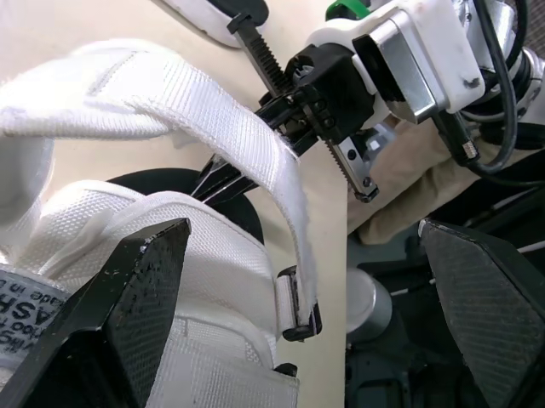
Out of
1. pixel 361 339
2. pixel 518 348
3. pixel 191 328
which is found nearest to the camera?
pixel 518 348

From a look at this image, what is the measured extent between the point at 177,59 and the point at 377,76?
9.0 centimetres

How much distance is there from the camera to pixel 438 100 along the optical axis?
0.126m

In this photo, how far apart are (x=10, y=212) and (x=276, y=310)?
9.8 cm

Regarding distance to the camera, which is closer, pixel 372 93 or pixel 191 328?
pixel 191 328

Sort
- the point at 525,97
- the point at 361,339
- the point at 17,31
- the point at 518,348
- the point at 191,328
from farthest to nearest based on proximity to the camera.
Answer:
the point at 361,339 > the point at 525,97 > the point at 17,31 > the point at 191,328 > the point at 518,348

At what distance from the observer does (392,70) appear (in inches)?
4.84

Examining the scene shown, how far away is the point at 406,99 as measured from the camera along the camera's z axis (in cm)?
12.6

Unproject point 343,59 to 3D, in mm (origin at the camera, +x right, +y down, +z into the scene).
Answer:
(33, -69, 160)

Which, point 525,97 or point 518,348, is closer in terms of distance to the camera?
point 518,348

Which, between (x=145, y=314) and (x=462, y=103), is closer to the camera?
(x=145, y=314)

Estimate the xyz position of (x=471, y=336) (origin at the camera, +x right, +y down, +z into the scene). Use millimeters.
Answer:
(45, 30, 75)

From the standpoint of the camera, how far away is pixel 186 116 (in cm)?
8.6

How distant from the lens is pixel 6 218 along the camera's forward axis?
9.1cm

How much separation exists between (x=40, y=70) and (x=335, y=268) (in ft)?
0.670

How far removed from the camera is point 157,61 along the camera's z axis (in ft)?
0.288

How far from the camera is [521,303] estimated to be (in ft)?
0.201

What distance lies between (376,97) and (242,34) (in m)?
0.078

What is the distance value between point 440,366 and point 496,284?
12.14 inches

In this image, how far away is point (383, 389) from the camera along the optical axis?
323 mm

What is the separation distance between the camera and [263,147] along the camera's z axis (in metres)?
0.105

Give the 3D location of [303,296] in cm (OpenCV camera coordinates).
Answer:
(1.2, 3.7, 13.2)

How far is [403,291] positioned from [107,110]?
46.5 cm
